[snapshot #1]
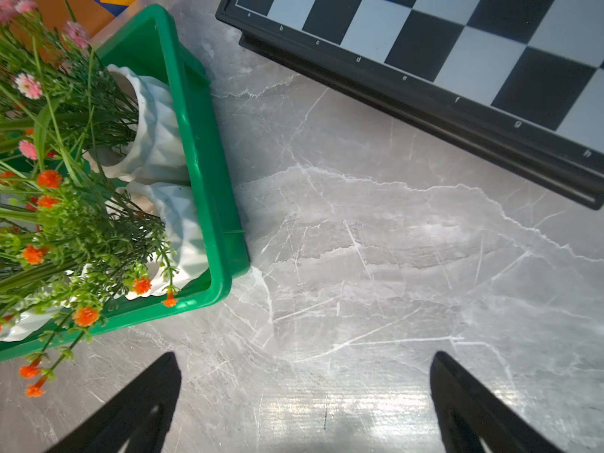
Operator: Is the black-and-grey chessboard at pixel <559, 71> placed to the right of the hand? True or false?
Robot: True
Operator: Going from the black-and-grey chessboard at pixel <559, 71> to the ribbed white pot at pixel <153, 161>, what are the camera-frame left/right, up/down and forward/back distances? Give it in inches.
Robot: Left: 10 in, down: 1 in and forward: 3 in
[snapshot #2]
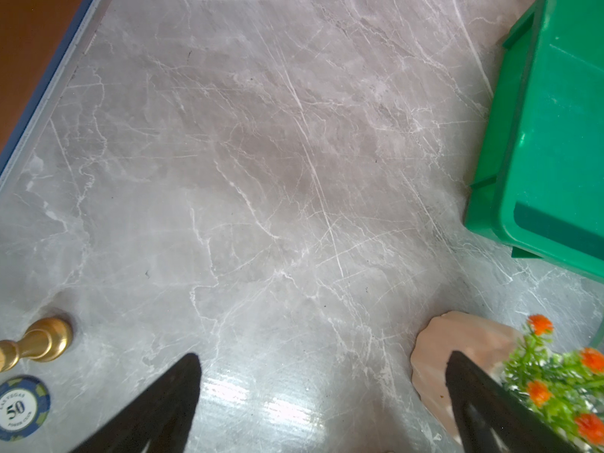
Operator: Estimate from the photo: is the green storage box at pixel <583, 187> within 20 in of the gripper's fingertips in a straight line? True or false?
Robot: True
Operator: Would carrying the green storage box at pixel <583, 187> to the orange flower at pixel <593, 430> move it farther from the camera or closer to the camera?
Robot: Closer
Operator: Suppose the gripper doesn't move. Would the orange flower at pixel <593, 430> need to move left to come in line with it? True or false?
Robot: True
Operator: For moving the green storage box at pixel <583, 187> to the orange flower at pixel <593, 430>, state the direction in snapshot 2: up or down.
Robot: Down
